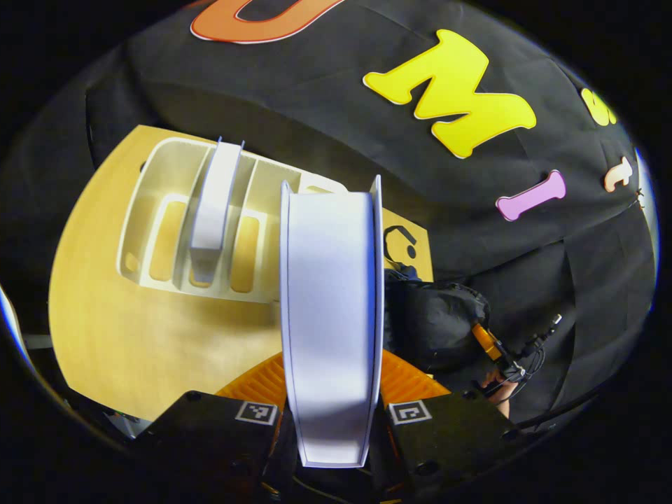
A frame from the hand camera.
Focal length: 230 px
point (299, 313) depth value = 9.4 cm.
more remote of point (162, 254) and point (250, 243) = Point (250, 243).
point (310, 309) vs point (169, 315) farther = Point (169, 315).
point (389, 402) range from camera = 7.8 cm.
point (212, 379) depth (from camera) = 29.9 cm.
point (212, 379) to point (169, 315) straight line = 15.7 cm.
